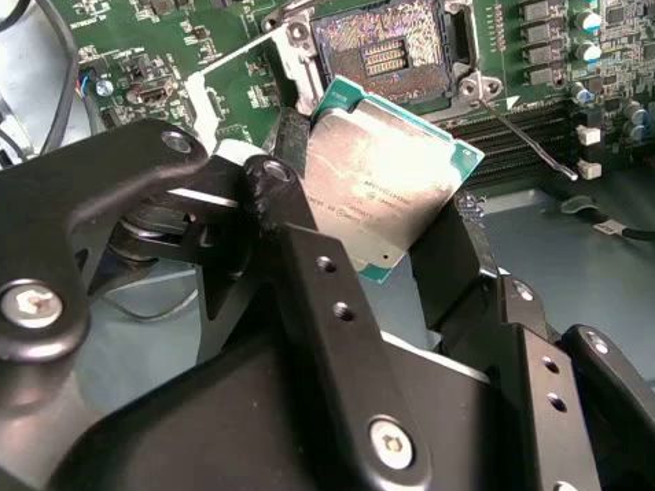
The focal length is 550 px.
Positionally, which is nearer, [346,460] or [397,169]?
[346,460]

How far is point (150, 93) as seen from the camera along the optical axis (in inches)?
9.80

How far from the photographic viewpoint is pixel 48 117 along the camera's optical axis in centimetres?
28.0

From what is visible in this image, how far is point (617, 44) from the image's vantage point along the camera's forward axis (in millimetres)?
245

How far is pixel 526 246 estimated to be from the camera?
0.881 feet

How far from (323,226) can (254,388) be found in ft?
0.275

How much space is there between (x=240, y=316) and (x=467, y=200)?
0.074 m

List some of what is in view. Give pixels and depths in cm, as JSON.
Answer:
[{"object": "cpu", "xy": [378, 177], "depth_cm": 14.2}]

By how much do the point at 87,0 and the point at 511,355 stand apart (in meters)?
0.235

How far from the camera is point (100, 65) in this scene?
0.253 meters

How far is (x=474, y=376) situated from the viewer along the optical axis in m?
0.094

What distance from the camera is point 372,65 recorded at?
249 mm

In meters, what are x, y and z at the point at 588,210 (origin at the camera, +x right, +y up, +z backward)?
(0.131, 0.018, -0.270)

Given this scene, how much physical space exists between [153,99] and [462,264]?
0.185 meters

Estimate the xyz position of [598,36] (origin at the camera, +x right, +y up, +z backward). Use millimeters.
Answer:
(125, 97, -242)

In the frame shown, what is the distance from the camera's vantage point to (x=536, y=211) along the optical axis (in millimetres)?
285

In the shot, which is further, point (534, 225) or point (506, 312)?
point (534, 225)

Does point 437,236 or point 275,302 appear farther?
point 437,236
